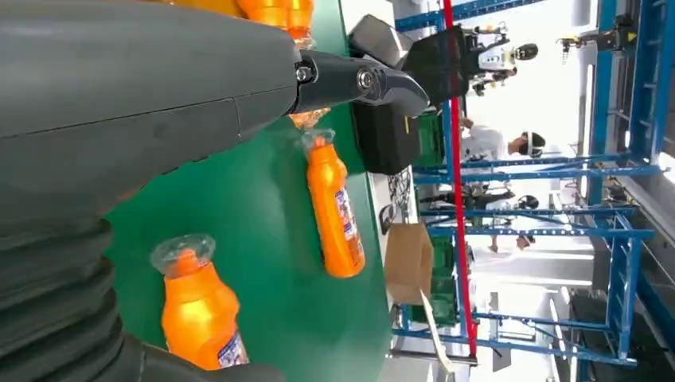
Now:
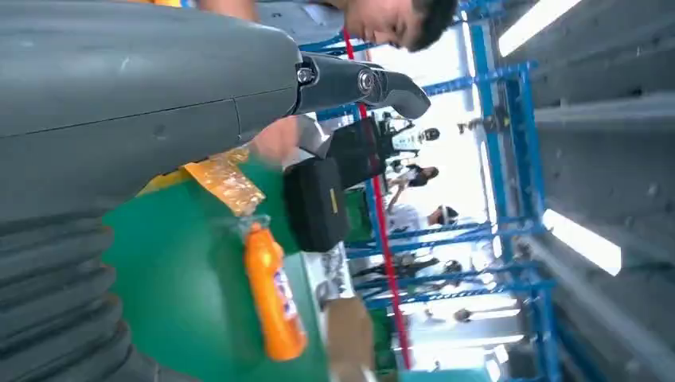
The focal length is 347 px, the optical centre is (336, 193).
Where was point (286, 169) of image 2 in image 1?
hidden
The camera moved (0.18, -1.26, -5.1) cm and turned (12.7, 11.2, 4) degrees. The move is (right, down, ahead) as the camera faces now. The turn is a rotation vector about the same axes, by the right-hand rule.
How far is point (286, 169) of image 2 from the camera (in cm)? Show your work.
In image 1: hidden, so can't triangulate
Depth by eye ≈ 100.6 cm
